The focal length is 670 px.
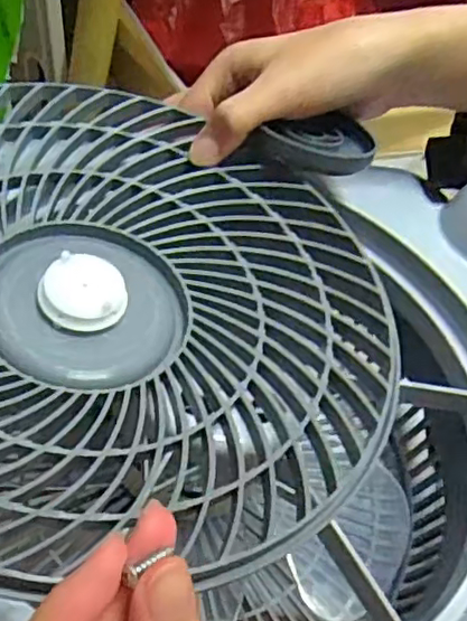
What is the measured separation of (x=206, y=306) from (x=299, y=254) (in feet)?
0.175

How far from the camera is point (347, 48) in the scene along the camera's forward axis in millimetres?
349

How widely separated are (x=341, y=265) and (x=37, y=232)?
0.142 meters

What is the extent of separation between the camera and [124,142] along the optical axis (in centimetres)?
34.6

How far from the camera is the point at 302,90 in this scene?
1.124 feet

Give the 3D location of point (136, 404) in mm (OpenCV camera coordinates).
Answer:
(-40, 38, 265)

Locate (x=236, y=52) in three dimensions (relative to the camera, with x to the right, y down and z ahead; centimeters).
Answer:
(-0.1, -13.5, 35.9)

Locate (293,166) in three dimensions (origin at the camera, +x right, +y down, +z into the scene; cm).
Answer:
(2.7, -7.2, 34.7)

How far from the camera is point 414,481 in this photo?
394 millimetres

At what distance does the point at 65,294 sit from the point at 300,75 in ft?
0.531

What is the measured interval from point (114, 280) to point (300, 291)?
0.280 feet

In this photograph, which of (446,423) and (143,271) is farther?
(446,423)

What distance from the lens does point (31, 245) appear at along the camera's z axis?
0.303 m

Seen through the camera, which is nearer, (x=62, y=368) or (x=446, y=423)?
(x=62, y=368)

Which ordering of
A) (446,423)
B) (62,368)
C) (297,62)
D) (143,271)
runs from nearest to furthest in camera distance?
(62,368)
(143,271)
(297,62)
(446,423)

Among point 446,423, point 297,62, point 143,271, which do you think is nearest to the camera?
point 143,271

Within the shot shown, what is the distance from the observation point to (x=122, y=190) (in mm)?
334

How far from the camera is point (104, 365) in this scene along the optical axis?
27.2cm

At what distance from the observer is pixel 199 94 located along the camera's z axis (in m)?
0.366

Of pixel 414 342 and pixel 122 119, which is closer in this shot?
pixel 122 119

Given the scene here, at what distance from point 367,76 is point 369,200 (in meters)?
0.078

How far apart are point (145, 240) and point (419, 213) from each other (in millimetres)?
174

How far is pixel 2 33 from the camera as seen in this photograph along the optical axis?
0.462 m
